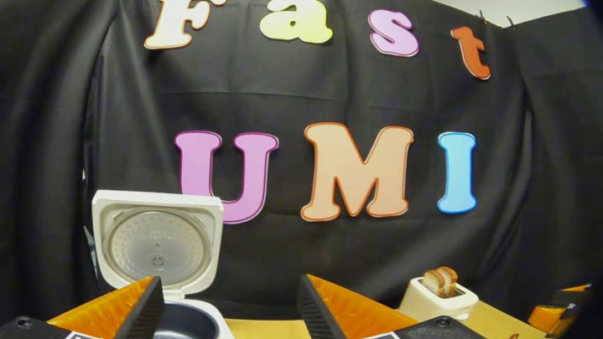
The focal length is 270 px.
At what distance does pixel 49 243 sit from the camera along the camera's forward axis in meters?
0.481

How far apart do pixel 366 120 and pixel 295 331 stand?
0.716 m

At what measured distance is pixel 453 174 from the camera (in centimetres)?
83.4

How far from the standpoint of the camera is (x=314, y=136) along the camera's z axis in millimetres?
786

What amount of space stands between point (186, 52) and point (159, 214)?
2.184 ft

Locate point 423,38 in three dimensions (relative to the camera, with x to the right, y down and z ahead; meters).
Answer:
(0.513, -0.553, 0.850)

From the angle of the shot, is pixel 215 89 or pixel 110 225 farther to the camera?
pixel 215 89

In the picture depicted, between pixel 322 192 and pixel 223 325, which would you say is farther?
pixel 322 192

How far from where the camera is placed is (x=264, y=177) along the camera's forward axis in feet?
2.563

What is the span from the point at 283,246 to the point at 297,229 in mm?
72

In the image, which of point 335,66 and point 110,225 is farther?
point 335,66

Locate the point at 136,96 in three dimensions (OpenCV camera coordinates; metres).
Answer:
(-0.539, -0.281, 0.737)

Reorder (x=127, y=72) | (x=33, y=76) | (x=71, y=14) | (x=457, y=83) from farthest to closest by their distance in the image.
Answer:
1. (x=457, y=83)
2. (x=127, y=72)
3. (x=71, y=14)
4. (x=33, y=76)

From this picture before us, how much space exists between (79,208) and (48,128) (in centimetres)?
31.0

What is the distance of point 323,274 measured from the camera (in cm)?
79.7

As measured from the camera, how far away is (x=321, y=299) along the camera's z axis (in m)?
0.119

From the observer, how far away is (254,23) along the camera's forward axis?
792 millimetres

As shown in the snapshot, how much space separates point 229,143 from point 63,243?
2.093 feet

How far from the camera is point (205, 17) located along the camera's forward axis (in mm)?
774

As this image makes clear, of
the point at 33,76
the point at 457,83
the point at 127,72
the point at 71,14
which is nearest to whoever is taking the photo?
the point at 33,76

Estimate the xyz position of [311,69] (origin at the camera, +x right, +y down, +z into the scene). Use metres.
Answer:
(0.045, -0.358, 0.798)

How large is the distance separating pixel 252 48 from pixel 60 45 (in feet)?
2.051

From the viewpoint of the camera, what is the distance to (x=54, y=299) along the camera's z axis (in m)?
0.453
